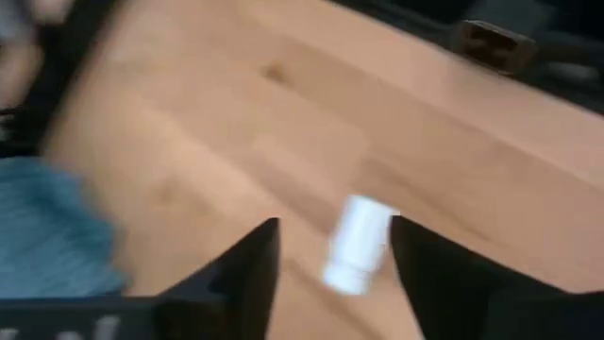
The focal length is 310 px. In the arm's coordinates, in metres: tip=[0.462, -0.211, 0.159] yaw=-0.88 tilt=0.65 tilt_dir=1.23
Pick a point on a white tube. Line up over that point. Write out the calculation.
White tube: pixel (359, 243)
Going straight down, the gripper lands at: (387, 229)
Gap right in the picture ≈ -0.020 m
Gap up in the picture ≈ -0.010 m
Picture right, in the arm's axes = (cos(yaw), sin(yaw)) = (cos(-0.88), sin(-0.88)) = (0.637, -0.771)
Picture up, in the arm's axes = (-sin(yaw), cos(yaw)) = (0.771, 0.637)
Move = gap right × picture right + gap up × picture up = -0.020 × (0.637, -0.771) + (-0.010) × (0.771, 0.637) = (-0.020, 0.009) m
Goal = tip + move = (0.462, -0.211) + (-0.020, 0.009) = (0.442, -0.202) m
Distance to move = √((-0.020)² + 0.009²) = 0.022 m
Lined up before the move (within 0.02 m)? 0.022 ≥ 0.02, so no
